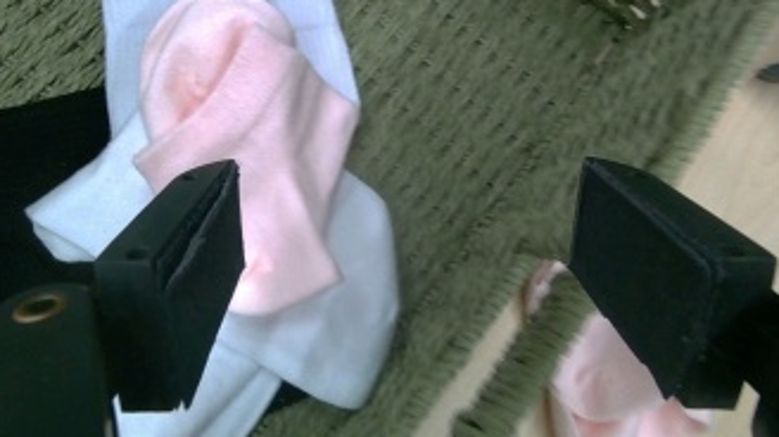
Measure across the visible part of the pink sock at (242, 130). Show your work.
Real span ≈ 11.1 cm
Endpoints: (165, 15), (339, 276)
Span in pixels = √((339 - 165)² + (276 - 15)²) = 314 px
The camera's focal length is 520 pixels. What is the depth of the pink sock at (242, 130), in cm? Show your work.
Distance = focal length · real span / span in pixels = 520 · 11.1 / 314 = 18.4 cm
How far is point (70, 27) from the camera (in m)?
0.224
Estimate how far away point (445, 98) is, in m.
0.244
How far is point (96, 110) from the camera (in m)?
0.214
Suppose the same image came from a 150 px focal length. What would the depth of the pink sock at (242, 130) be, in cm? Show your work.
Distance = focal length · real span / span in pixels = 150 · 11.1 / 314 = 5.3 cm
